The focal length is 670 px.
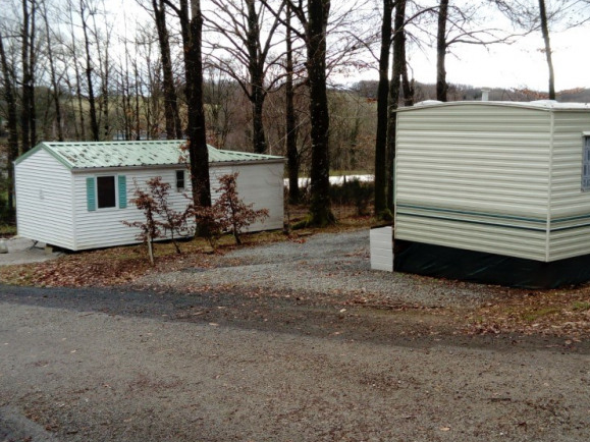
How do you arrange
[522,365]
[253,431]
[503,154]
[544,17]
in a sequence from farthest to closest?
[544,17] > [503,154] > [522,365] > [253,431]

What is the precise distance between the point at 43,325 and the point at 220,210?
7.15 m

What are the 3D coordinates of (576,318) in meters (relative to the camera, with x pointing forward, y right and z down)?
(7.40, 3.16, 1.09)

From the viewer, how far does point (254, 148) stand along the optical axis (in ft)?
83.8

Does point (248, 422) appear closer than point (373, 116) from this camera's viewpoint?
Yes

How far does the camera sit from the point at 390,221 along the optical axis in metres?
17.5

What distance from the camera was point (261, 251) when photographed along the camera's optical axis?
14491 millimetres

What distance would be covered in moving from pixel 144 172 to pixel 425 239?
934 centimetres

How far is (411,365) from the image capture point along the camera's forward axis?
6173 millimetres

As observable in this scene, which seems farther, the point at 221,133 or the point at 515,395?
the point at 221,133

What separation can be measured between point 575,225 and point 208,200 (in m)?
9.77

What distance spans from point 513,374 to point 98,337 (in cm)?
470

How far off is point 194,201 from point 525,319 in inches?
420

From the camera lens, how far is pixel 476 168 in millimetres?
9669

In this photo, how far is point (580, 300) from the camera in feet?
27.0

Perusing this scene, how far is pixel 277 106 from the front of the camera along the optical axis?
30.0m

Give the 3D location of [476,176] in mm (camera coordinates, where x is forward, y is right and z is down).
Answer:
(9670, 2648, -647)

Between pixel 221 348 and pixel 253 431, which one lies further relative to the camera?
pixel 221 348

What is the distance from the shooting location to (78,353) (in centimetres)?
724

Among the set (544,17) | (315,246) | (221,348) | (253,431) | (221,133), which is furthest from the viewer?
(221,133)

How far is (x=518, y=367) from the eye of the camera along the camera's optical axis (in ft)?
19.4

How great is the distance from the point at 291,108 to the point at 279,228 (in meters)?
6.48

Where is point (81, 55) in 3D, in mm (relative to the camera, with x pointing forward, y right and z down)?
(32679, -10289, -7983)
